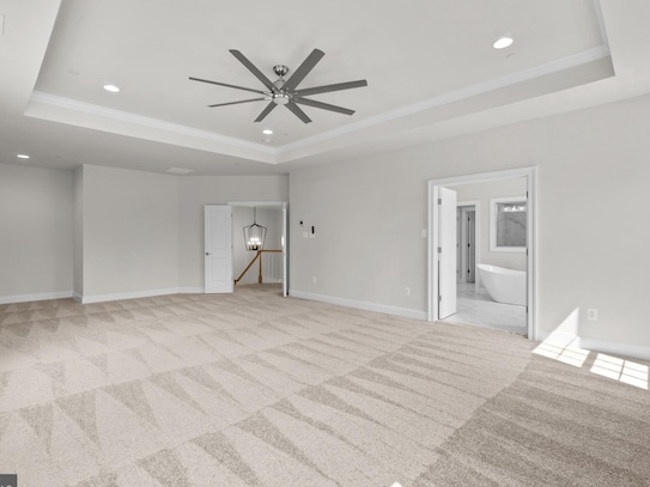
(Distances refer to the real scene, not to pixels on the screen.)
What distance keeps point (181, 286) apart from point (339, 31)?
6877 millimetres

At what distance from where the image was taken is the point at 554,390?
2.95 metres

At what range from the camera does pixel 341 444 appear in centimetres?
212

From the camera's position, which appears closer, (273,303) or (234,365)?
(234,365)

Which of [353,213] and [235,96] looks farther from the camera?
[353,213]

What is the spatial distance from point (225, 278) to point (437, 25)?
677 centimetres

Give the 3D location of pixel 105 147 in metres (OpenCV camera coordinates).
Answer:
(-3.51, -1.53, 5.42)

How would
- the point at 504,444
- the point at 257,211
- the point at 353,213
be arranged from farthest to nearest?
the point at 257,211, the point at 353,213, the point at 504,444

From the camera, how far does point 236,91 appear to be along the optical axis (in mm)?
4010

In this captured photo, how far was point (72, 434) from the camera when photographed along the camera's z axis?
218 centimetres

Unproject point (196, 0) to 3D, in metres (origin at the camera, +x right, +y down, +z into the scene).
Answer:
(-0.94, -1.78, 2.50)

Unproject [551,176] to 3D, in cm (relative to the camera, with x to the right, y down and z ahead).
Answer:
(274, -81, 423)

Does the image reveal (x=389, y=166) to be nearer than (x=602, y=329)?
No

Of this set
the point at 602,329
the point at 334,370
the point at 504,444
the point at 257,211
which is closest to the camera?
the point at 504,444

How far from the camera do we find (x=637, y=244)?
371cm

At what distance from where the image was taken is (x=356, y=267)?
6348 millimetres

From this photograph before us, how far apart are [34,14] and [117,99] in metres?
2.10

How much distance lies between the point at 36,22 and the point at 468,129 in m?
4.57

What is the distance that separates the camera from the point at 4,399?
2663 millimetres

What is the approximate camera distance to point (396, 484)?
1782 mm

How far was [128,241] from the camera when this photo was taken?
24.0 feet

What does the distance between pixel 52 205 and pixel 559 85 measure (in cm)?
907

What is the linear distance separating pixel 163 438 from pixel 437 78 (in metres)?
4.14
